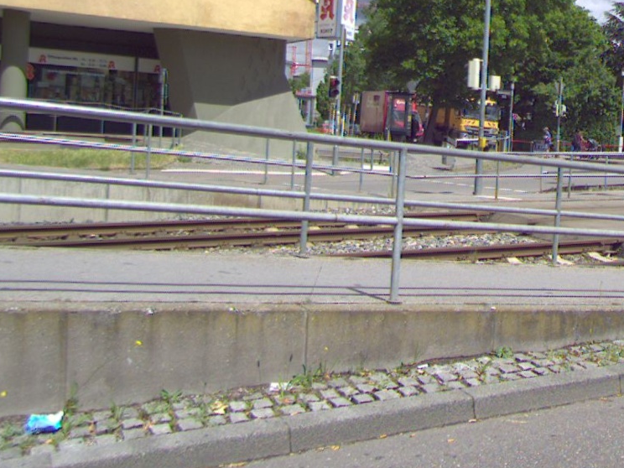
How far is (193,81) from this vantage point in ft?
89.9

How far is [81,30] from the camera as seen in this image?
28.9m

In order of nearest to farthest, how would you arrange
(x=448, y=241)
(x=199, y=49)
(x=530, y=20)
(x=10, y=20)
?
(x=448, y=241) → (x=10, y=20) → (x=199, y=49) → (x=530, y=20)

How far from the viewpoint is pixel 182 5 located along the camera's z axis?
84.3 ft

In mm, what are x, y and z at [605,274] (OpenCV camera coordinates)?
(2430, 347, 6648)

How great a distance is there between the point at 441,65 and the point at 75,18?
13.7 meters

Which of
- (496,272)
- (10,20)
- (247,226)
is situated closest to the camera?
(496,272)

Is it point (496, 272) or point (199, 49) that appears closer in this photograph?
point (496, 272)

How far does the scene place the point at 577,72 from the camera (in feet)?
198

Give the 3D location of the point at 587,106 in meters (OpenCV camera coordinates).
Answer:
(20.89, -9.14, 60.02)

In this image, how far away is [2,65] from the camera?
25.5 metres

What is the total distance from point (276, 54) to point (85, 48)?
6269mm

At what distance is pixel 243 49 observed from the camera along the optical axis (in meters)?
27.7

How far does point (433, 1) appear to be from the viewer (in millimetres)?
31730

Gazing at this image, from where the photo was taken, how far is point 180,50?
2718 cm

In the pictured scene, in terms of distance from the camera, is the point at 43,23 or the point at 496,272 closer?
the point at 496,272

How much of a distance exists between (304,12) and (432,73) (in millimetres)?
8975

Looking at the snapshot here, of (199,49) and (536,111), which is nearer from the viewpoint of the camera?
(199,49)

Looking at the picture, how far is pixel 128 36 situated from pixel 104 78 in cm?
159

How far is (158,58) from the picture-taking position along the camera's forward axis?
29838mm

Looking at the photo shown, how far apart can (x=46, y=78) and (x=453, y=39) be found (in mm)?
14661

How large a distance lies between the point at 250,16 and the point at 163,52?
10.2 ft

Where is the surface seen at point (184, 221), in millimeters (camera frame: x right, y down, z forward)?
(-1799, -214, 12651)
